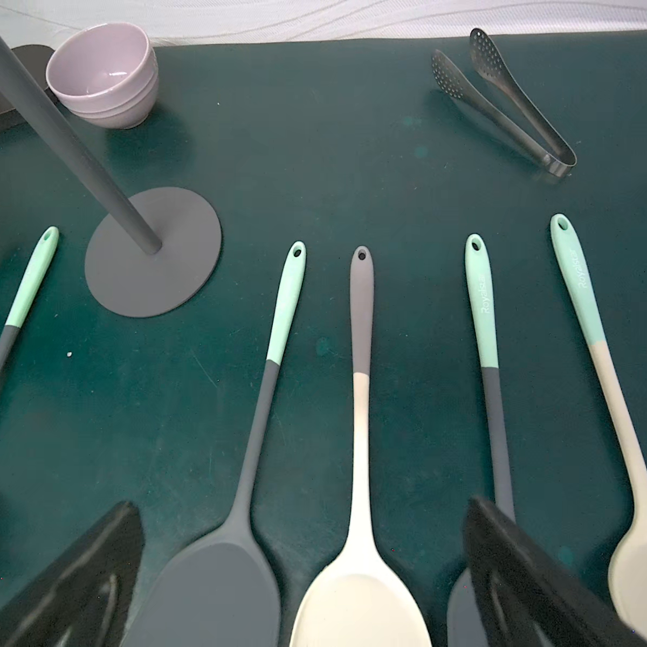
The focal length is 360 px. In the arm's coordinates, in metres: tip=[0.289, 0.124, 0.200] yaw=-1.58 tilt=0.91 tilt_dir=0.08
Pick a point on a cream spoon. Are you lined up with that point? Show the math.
Cream spoon: pixel (359, 594)
Where the gripper would land if lowered straight down: (326, 508)
Offset right in the picture ≈ 0.019 m
Offset up in the picture ≈ -0.045 m
Picture right, in the arm's axes = (cos(yaw), sin(yaw)) = (cos(-1.58), sin(-1.58)) = (-0.009, -1.000)
Picture up, in the arm's axes = (-sin(yaw), cos(yaw)) = (1.000, -0.009)
Move = offset right * picture right + offset up * picture up = 0.019 * (-0.009, -1.000) + (-0.045) * (1.000, -0.009) = (-0.045, -0.019) m
Target = tip + move = (0.289, 0.124) + (-0.045, -0.019) = (0.244, 0.105) m
Length of the move = sqrt((-0.045)^2 + (-0.019)^2) = 0.049 m
Lined up (within 0.02 m)? 0.049 >= 0.02, so no
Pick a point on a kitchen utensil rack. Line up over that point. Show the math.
Kitchen utensil rack: pixel (155, 252)
Where the gripper would land if lowered straight down: (326, 508)
Offset right in the picture ≈ -0.163 m
Offset up in the picture ≈ 0.209 m
Picture right, in the arm's axes = (cos(yaw), sin(yaw)) = (cos(-1.58), sin(-1.58)) = (-0.009, -1.000)
Picture up, in the arm's axes = (-sin(yaw), cos(yaw)) = (1.000, -0.009)
Move = offset right * picture right + offset up * picture up = -0.163 * (-0.009, -1.000) + 0.209 * (1.000, -0.009) = (0.210, 0.161) m
Target = tip + move = (0.289, 0.124) + (0.210, 0.161) = (0.499, 0.285) m
Length of the move = sqrt(0.210^2 + 0.161^2) = 0.265 m
Lined up before moving (within 0.02 m)? 0.265 >= 0.02, so no
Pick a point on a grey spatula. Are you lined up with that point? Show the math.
Grey spatula: pixel (216, 582)
Where the gripper would land if lowered straight down: (326, 508)
Offset right in the picture ≈ -0.072 m
Offset up in the picture ≈ -0.041 m
Picture right, in the arm's axes = (cos(yaw), sin(yaw)) = (cos(-1.58), sin(-1.58)) = (-0.009, -1.000)
Picture up, in the arm's axes = (-sin(yaw), cos(yaw)) = (1.000, -0.009)
Move = offset right * picture right + offset up * picture up = -0.072 * (-0.009, -1.000) + (-0.041) * (1.000, -0.009) = (-0.040, 0.072) m
Target = tip + move = (0.289, 0.124) + (-0.040, 0.072) = (0.249, 0.196) m
Length of the move = sqrt((-0.040)^2 + 0.072^2) = 0.082 m
Lined up (within 0.02 m)? 0.082 >= 0.02, so no
